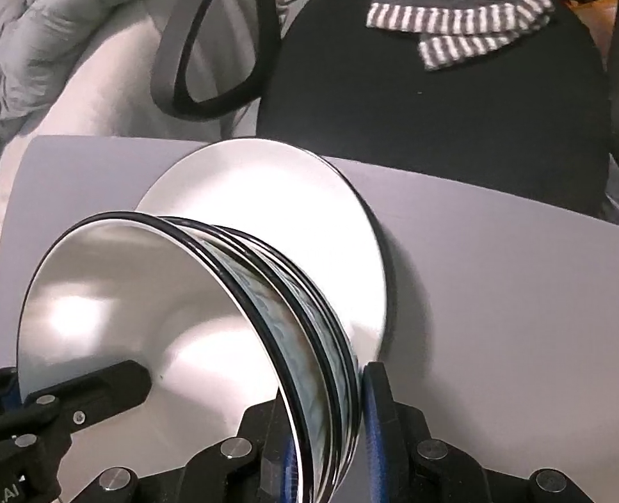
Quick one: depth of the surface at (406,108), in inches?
16.8
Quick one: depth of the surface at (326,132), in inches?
17.7
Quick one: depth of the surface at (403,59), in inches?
17.0
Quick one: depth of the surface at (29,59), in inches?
23.7
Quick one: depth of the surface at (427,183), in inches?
7.7
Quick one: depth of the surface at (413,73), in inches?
16.8
